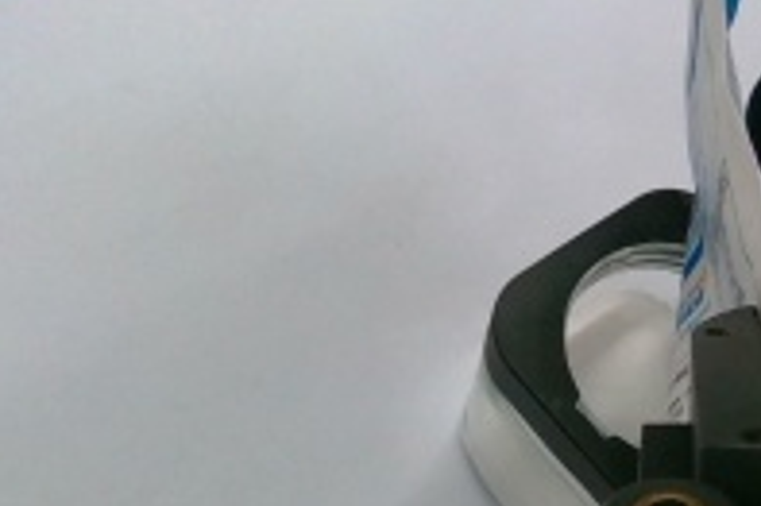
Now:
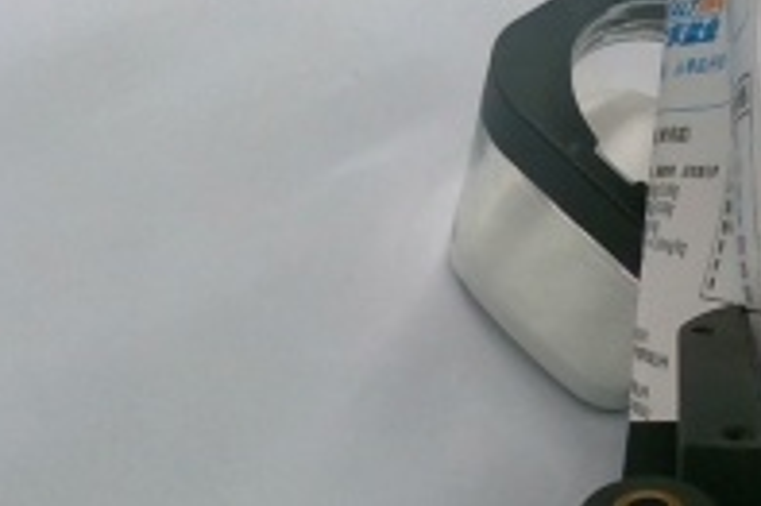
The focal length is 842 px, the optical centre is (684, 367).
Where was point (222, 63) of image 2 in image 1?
[278, 239]
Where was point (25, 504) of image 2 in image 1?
out of view
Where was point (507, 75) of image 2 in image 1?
[505, 330]
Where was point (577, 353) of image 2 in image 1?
out of view
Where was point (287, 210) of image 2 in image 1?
[321, 384]
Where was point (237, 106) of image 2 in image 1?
[287, 280]
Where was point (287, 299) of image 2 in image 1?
[311, 471]
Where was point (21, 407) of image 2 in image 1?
out of view
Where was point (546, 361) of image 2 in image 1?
out of view
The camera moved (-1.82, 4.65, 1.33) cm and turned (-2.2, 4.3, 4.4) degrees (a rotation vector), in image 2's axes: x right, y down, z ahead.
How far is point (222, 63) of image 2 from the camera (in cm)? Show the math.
Same point in image 1: (278, 239)
Lens distortion: small
With the camera's turn undone = (278, 239) rotated by (2.2, -4.3, -4.4) degrees = (184, 235)
Parallax in y = 235 - 63 = 172 px
Pixels from centre = 235 - 367 = -132 px
Depth = (focal length * move down - pixels from centre * move ahead) / parallax = (842 * 4.65 - (-132) * 1.33) / 172 = (3915.3 - (-175.56)) / 172 = 4090.86 / 172 = 23.8 cm
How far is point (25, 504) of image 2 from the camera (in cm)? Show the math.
Same point in image 1: out of view, so can't triangulate
Estimated depth ~ 17.6 cm
